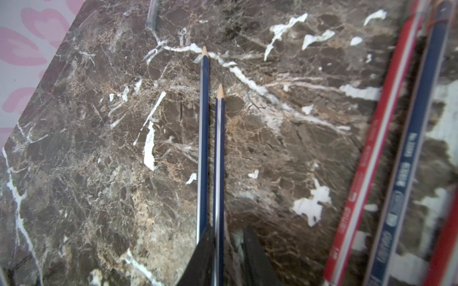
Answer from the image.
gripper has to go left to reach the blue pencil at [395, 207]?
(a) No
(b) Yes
a
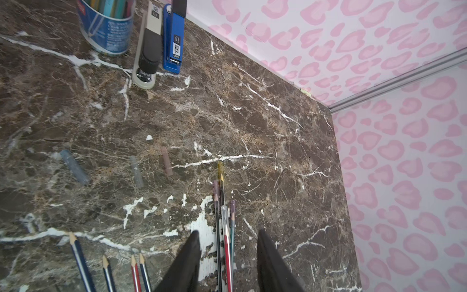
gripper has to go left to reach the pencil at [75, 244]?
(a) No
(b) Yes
b
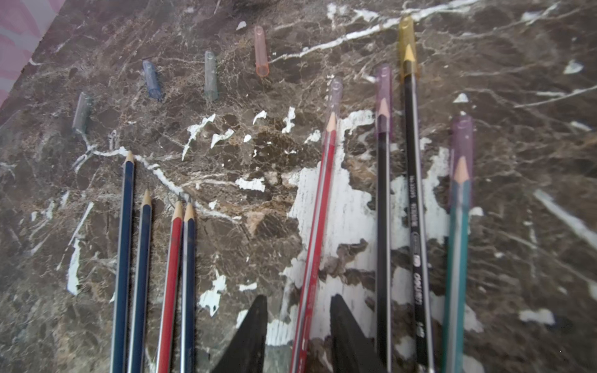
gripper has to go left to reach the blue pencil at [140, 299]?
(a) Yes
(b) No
a
